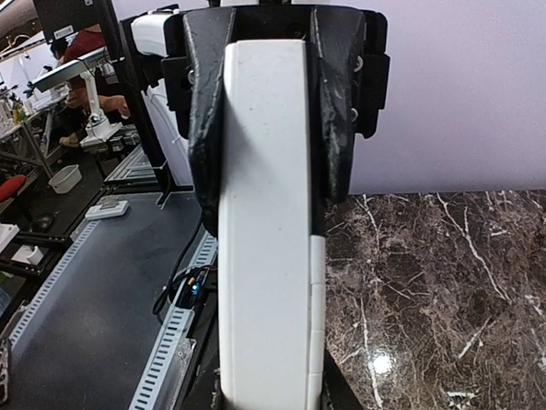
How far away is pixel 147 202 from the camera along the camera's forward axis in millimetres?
770

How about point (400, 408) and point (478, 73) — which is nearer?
point (400, 408)

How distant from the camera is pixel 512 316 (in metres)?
0.358

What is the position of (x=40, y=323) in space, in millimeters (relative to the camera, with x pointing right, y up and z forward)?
(-473, -245, 493)

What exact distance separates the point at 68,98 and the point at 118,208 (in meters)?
3.045

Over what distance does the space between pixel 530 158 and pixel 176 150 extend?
2.746ft

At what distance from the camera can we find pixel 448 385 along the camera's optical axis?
31.5 centimetres

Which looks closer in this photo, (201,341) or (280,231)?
(280,231)

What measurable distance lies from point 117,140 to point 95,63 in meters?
0.430

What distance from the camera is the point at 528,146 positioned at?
0.533m

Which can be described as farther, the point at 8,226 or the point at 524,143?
the point at 8,226

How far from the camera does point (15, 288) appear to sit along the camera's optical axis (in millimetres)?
610

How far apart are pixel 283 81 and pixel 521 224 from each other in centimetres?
63.9

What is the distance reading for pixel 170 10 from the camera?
1.236 feet

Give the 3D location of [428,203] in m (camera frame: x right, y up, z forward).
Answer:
(0.316, 0.003, 0.588)

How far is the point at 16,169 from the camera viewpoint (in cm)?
247.0

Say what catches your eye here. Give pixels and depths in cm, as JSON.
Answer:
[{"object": "remote control", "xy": [109, 210], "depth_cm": 74.4}]

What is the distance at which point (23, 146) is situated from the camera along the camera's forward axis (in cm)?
251.8
